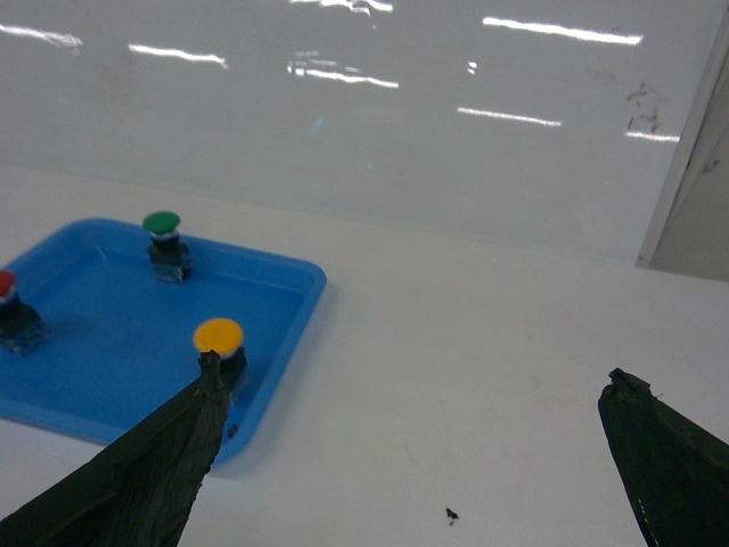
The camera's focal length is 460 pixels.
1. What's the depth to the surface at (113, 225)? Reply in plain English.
The depth of the surface at (113, 225) is 21.2 in.
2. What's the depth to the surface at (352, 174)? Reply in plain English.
The depth of the surface at (352, 174) is 26.0 in.
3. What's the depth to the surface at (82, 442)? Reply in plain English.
The depth of the surface at (82, 442) is 14.1 in.
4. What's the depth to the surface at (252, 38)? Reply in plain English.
The depth of the surface at (252, 38) is 24.1 in.
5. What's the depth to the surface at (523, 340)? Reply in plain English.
The depth of the surface at (523, 340) is 19.6 in.
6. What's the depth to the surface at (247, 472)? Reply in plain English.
The depth of the surface at (247, 472) is 13.9 in.
